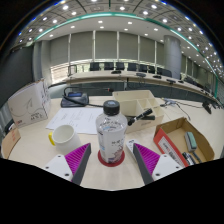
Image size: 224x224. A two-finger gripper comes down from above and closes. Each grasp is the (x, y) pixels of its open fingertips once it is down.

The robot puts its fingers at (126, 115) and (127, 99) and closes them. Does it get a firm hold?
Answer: No

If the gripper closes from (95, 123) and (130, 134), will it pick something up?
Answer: No

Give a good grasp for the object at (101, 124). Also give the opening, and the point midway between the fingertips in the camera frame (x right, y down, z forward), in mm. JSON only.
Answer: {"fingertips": [[98, 111], [128, 118]], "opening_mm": 68, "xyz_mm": [0, 7, 186]}

